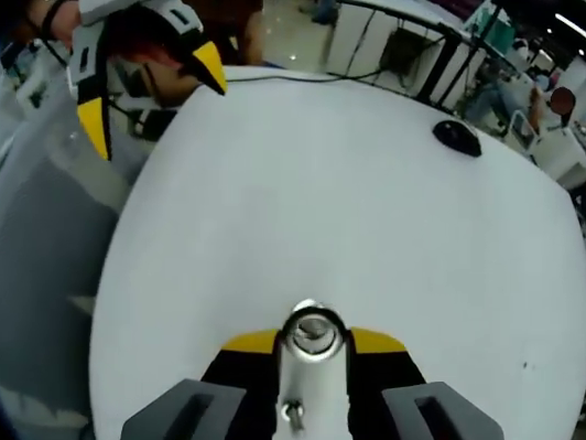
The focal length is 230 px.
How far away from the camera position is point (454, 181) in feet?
0.948

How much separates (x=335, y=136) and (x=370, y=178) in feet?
0.255

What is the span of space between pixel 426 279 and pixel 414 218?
0.074 m

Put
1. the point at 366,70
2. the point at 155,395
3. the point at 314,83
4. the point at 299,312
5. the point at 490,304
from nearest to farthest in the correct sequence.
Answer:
1. the point at 299,312
2. the point at 155,395
3. the point at 490,304
4. the point at 314,83
5. the point at 366,70

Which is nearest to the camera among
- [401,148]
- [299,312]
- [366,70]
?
[299,312]

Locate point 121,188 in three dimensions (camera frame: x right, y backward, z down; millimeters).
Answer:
(-236, -257, -46)

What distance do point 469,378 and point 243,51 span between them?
3.047 ft

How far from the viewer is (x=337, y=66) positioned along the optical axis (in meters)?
1.764

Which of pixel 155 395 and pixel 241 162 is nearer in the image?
pixel 155 395

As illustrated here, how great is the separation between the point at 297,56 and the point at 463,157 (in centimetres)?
208.7

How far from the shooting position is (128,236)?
0.715 ft

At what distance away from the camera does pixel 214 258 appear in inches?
8.53

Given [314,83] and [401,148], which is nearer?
[401,148]

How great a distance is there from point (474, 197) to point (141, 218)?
17.94 inches

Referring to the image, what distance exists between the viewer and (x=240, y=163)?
0.880ft

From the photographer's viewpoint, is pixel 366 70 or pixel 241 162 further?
pixel 366 70

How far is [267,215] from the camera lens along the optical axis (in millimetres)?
241

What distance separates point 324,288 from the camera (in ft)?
0.694

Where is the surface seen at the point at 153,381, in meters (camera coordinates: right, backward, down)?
(-0.138, -0.156, 0.152)

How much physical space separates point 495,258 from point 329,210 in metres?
0.255

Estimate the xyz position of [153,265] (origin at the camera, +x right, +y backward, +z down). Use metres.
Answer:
(-0.144, -0.207, 0.045)

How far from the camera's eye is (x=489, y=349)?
0.181 meters

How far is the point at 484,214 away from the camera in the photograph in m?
0.269
